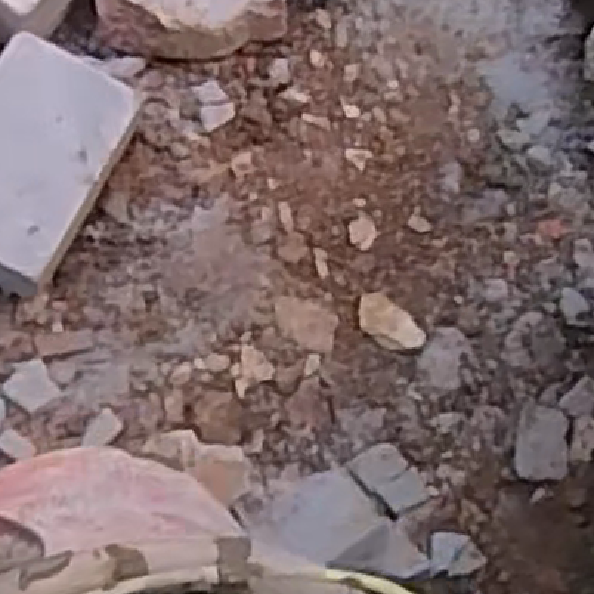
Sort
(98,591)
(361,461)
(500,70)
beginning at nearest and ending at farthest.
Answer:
(98,591)
(361,461)
(500,70)

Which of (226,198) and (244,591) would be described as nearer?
(244,591)

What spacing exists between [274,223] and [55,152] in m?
0.226

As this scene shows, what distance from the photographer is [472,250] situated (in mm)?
1172

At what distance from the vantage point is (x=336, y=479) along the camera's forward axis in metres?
1.086

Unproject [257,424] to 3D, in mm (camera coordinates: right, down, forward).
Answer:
(-36, 119, 1105)

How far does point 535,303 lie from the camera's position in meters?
1.149

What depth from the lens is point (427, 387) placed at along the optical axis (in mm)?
1114

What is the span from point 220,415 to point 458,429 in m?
0.226

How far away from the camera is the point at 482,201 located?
3.898ft

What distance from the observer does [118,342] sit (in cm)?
114.4

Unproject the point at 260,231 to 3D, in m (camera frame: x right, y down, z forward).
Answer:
(-0.036, -0.067, 1.160)

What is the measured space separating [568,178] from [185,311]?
0.432 metres

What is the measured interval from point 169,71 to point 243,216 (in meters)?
0.186

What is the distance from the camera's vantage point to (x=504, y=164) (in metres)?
1.200

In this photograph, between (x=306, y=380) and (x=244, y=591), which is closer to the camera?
(x=244, y=591)

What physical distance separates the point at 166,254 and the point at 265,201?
114 mm

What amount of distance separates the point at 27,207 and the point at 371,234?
33.6 cm

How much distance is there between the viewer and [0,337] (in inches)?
45.15

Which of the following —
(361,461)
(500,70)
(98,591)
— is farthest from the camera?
(500,70)

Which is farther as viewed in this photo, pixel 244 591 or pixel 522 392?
pixel 522 392

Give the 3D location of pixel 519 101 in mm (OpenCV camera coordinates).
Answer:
(241, -212, 1218)

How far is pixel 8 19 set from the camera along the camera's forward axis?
114.9cm
